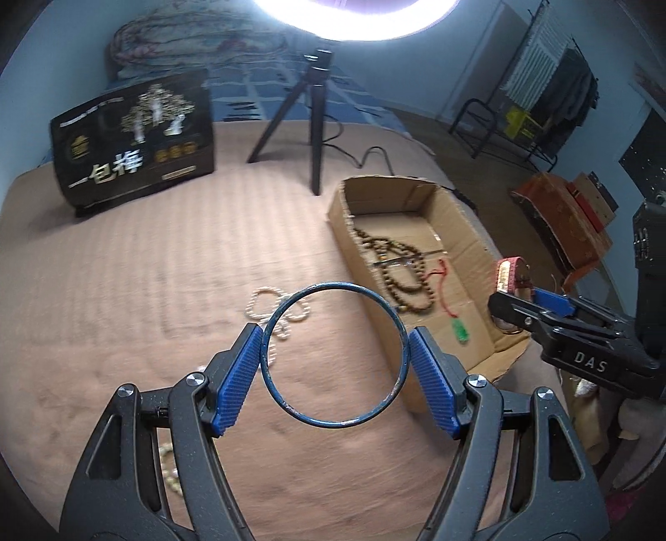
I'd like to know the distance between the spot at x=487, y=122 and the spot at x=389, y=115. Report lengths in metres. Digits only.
1.430
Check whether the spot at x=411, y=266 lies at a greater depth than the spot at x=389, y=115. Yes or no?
no
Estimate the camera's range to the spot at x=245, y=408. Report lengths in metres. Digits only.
0.185
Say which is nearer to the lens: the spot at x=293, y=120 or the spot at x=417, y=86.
spot at x=293, y=120
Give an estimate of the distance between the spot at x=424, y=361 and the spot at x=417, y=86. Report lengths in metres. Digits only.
2.077
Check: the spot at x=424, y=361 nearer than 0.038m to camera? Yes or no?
no
